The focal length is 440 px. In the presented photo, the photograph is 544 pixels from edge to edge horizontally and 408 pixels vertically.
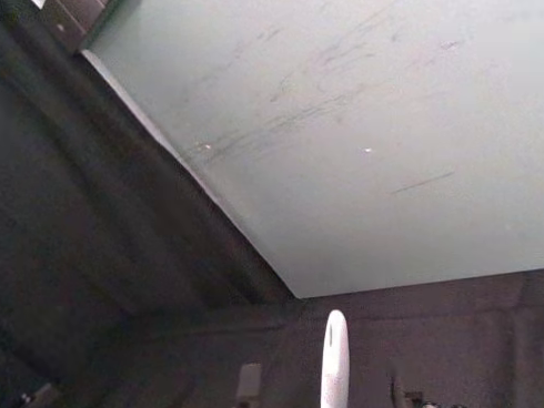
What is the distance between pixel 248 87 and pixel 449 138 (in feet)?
1.154

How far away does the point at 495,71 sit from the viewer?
564mm

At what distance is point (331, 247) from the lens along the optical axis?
0.939m

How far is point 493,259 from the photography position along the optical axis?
751 millimetres

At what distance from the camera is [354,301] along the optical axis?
0.474 m

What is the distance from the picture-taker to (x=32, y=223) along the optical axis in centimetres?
89.6

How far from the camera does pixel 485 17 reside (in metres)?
0.532

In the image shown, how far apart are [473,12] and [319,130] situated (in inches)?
11.93

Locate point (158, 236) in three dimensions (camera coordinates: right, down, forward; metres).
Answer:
(-0.254, 0.074, 0.998)

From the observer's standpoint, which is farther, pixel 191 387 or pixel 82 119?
pixel 82 119

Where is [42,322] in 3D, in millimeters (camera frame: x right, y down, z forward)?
(-462, 240, 899)

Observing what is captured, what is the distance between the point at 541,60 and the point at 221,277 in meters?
0.779

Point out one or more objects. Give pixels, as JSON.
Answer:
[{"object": "handle", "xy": [333, 377]}]

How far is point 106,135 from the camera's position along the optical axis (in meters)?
0.932

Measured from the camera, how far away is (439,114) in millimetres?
638

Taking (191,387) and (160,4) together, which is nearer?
(191,387)

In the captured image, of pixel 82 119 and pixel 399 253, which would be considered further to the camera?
pixel 82 119

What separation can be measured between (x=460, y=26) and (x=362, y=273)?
54.8 centimetres
